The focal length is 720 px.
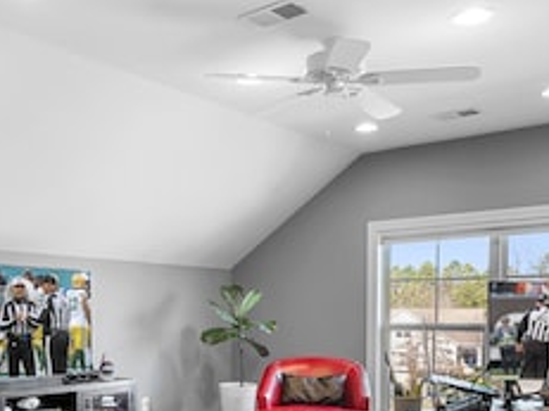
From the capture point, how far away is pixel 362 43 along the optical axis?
380 centimetres

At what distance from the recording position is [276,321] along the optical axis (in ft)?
24.0

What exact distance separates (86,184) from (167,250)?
5.13 ft

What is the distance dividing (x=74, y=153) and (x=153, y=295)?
2080 mm

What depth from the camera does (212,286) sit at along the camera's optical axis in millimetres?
7401

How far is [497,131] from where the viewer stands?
21.4 feet

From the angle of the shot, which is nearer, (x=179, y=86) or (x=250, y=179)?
(x=179, y=86)

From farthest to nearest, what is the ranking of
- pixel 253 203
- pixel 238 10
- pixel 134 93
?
pixel 253 203
pixel 134 93
pixel 238 10

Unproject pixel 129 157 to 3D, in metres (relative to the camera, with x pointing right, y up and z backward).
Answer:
(-1.08, 0.34, -5.31)

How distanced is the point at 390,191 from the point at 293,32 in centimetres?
309

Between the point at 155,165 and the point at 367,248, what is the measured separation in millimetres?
2364

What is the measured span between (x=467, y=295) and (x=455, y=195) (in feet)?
2.86

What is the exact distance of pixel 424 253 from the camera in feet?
22.4

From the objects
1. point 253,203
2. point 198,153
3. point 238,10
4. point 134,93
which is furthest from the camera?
point 253,203

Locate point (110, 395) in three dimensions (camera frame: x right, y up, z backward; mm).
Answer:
(-1248, -1444, -5218)

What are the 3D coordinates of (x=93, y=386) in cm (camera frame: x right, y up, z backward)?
(-134, -133, -507)

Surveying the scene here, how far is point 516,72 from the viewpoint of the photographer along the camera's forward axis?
496 cm

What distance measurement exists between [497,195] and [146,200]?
9.61 ft

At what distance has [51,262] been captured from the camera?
5.73m

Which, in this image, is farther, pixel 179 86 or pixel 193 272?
pixel 193 272

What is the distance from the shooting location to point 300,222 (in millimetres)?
7357

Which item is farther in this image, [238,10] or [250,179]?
[250,179]

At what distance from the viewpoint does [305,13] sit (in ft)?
12.6
